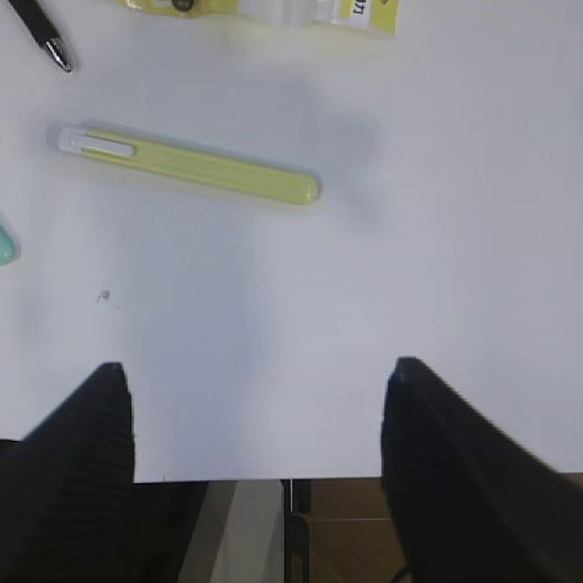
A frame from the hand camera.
To line the gripper up with the black pen, it should move 0.102 metres left and 0.044 metres up.
Seen from the wrist camera, the yellow-green knife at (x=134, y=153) is offset from the fingertips by 0.054 metres left.
Measured along the approach axis, the fingertips are short of the black pen by 0.239 metres.
The along-axis distance from the fingertips to the yellow-green knife works out to 0.206 metres.
